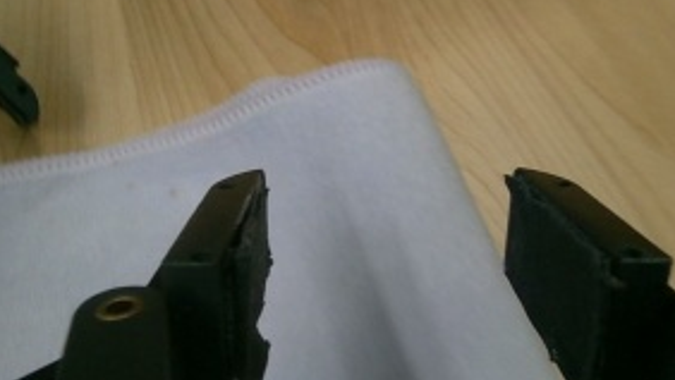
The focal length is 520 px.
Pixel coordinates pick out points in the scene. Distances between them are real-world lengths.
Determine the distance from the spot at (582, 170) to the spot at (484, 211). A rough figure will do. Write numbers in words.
Forty millimetres
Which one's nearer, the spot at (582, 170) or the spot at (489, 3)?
The spot at (582, 170)
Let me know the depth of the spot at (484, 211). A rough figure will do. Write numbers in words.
One hundred eighty millimetres
